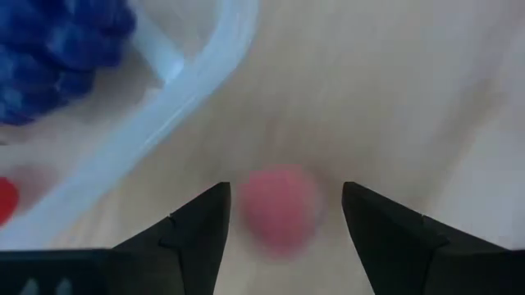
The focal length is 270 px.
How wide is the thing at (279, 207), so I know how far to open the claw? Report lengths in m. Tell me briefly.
0.035 metres or so.
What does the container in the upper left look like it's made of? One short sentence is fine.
It looks like it is made of clear or whitish plastic.
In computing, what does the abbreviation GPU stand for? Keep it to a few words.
Graphics processing unit
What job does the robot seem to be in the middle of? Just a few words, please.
Picking up a small pinkish-red object
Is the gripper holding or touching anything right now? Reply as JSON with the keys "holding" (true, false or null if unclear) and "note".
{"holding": null, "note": "A blurry pinkish-red object is between the open-looking fingers, but a firm grip isn't visible."}
